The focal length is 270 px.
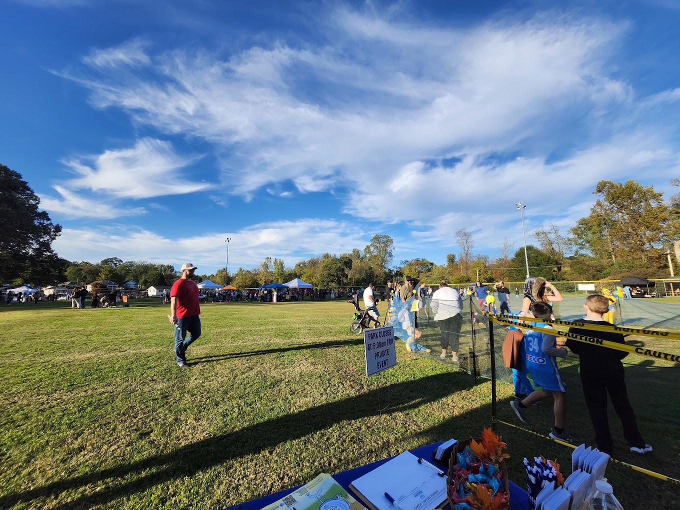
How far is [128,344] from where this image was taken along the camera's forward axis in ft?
26.0

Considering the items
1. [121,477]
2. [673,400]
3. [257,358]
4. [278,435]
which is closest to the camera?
[121,477]

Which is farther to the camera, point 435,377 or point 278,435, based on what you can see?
point 435,377

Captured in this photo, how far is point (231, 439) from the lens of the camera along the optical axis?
322 centimetres

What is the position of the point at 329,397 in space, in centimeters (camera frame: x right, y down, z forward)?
(-16, 229, 437)

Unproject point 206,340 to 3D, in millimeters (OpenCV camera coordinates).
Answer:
(-4203, 2695, 8547)

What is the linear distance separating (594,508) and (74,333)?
13.6m

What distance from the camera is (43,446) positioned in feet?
10.1

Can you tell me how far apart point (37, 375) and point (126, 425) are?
3.40m

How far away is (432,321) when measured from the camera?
6.95 meters

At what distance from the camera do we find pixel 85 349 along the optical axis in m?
7.28

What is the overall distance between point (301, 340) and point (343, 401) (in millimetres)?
4553

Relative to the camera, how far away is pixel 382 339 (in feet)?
13.5

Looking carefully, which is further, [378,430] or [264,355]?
[264,355]

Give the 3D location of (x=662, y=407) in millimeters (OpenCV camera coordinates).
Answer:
(4608, 2174, 3883)

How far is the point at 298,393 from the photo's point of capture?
178 inches

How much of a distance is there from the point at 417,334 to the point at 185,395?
5.45 meters

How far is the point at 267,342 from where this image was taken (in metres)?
8.34

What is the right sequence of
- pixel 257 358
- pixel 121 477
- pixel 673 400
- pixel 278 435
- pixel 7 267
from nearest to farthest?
1. pixel 121 477
2. pixel 278 435
3. pixel 673 400
4. pixel 257 358
5. pixel 7 267

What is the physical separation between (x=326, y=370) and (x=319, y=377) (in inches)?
15.7

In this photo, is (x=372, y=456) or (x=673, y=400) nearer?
(x=372, y=456)

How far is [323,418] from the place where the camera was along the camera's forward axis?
12.1 ft

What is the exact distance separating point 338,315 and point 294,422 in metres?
12.9
